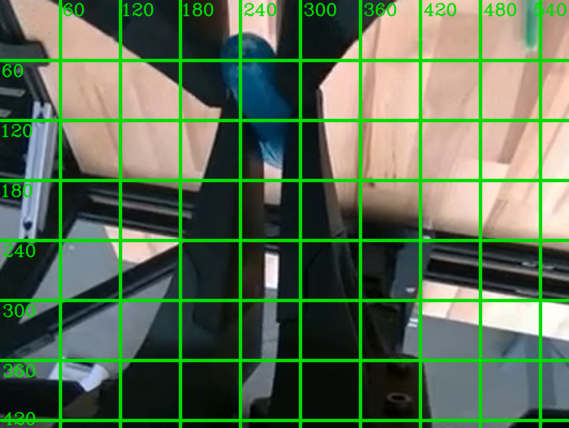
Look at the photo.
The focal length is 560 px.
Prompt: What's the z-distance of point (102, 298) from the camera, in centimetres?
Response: 57.7 cm.

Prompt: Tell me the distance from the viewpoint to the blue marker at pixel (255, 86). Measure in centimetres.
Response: 10.6 cm.

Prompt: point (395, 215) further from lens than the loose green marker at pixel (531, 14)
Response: Yep.

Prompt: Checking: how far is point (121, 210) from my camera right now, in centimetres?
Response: 70.1 cm.

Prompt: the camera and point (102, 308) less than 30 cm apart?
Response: Nope.

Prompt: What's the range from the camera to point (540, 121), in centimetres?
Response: 47.0 cm.

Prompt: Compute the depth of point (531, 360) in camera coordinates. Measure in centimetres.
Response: 214.1 cm.

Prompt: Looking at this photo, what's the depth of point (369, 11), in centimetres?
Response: 6.6 cm.

